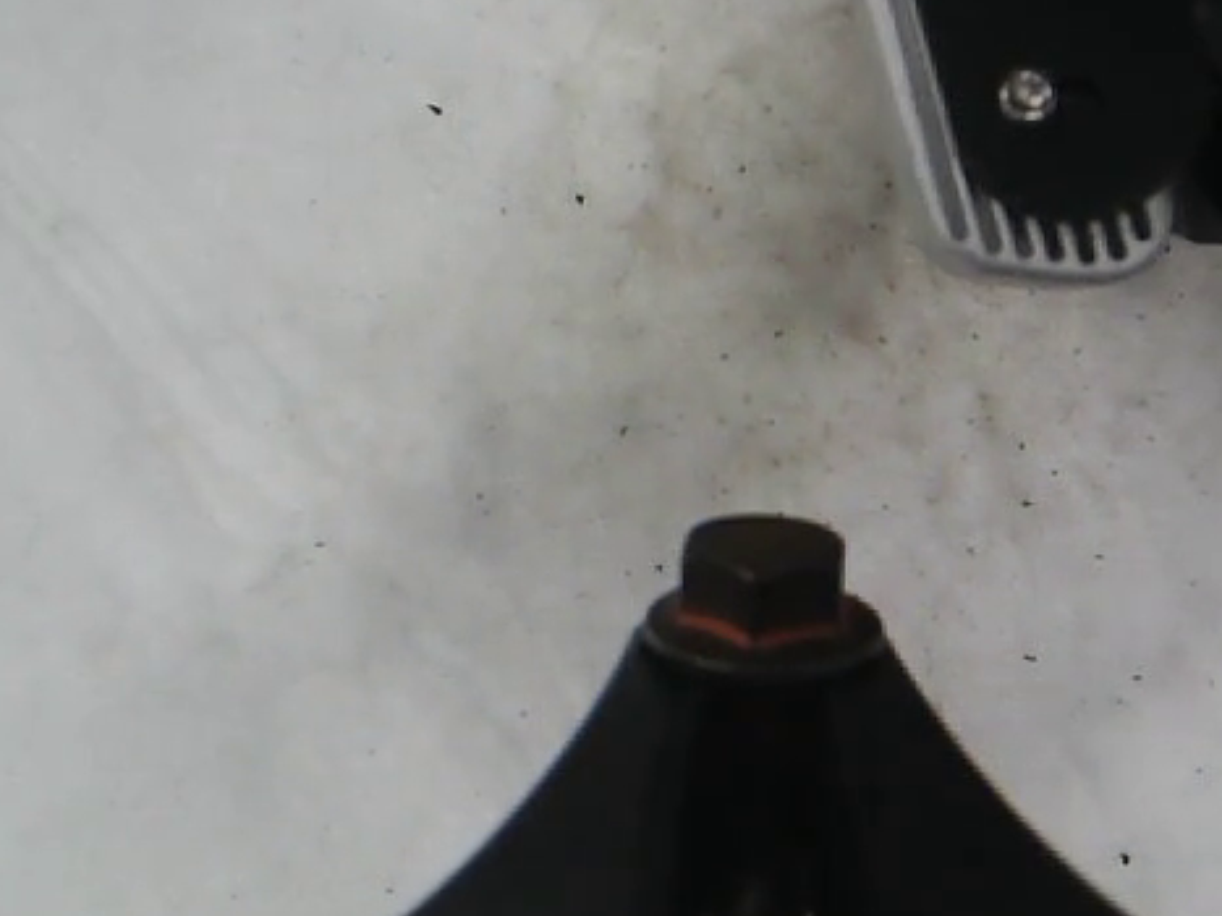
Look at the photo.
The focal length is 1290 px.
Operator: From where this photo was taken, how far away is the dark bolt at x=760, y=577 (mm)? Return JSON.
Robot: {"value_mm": 103}
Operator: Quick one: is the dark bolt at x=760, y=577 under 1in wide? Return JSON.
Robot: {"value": true}
